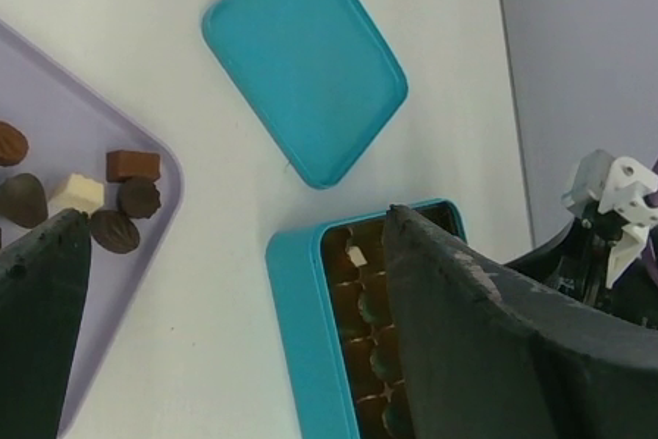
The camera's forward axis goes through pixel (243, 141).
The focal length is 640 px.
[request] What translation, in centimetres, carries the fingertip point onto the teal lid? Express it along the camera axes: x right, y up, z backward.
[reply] (4.5, 11.4, -42.4)
